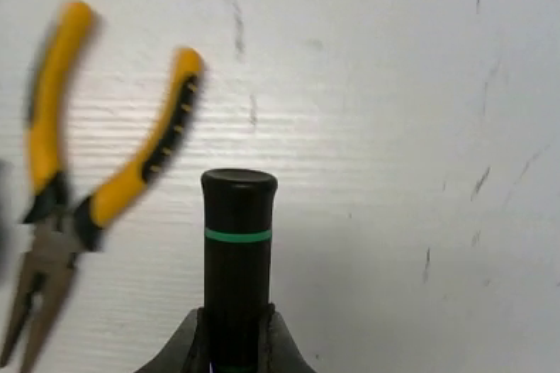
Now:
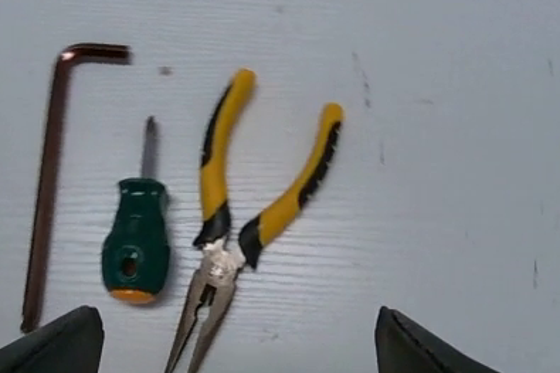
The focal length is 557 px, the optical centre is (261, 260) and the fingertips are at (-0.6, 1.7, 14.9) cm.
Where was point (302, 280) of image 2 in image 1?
[154, 261]
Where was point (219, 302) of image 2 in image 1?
[52, 290]
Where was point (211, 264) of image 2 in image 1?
[41, 248]
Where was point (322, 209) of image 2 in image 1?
[176, 180]
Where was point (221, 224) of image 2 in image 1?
[52, 201]
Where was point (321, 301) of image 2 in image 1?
[176, 286]
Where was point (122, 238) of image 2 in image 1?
out of view
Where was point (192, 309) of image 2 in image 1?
[21, 299]
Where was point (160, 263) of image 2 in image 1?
out of view
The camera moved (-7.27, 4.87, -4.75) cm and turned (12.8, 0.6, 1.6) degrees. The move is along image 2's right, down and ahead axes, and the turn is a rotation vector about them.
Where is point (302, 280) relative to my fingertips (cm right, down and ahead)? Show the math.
Match in image 1: (154, 261)
Lens distortion: small
Without the rotation = (154, 261) rotated by (-12.8, -0.6, -1.6) degrees = (147, 391)
Parallax in x = 147 − 302 = -155 px
Pixels from centre = 147 − 261 = -114 px
Depth = (focal length × move right − pixels from centre × move ahead) ÷ parallax = (557 × (-7.27) − (-114) × (-4.75)) ÷ (-155) = (-4049.39 − 541.5) ÷ (-155) = -4590.89 ÷ (-155) = 29.6 cm
Right of the camera = (x − centre x) × depth ÷ focal length = (302 − 261) × 29.6 ÷ 557 = 2.2 cm
Down from the camera = (y − centre y) × depth ÷ focal length = (280 − 260) × 29.6 ÷ 557 = 1.1 cm
From the fingertips = (right, down, depth) − fingertips = (2.2, 1.1, 29.6) − (-0.6, 1.7, 14.9) = (2.8, -0.6, 14.7) cm
If I closed now, would that point be between the fingertips? no
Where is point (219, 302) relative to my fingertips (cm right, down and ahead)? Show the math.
Match in image 1: (52, 290)
Lens distortion: small
Without the rotation = (52, 290) rotated by (-12.8, -0.6, -1.6) degrees = (40, 425)
Parallax in x = 40 − 219 = -179 px
Pixels from centre = 40 − 261 = -221 px
Depth = (focal length × move right − pixels from centre × move ahead) ÷ parallax = (557 × (-7.27) − (-221) × (-4.75)) ÷ (-179) = (-4049.39 − 1049.75) ÷ (-179) = -5099.14 ÷ (-179) = 28.5 cm
Right of the camera = (x − centre x) × depth ÷ focal length = (219 − 261) × 28.5 ÷ 557 = -2.1 cm
Down from the camera = (y − centre y) × depth ÷ focal length = (302 − 260) × 28.5 ÷ 557 = 2.1 cm
From the fingertips = (right, down, depth) − fingertips = (-2.1, 2.1, 28.5) − (-0.6, 1.7, 14.9) = (-1.5, 0.4, 13.6) cm
If I closed now, would that point be between the fingertips? no
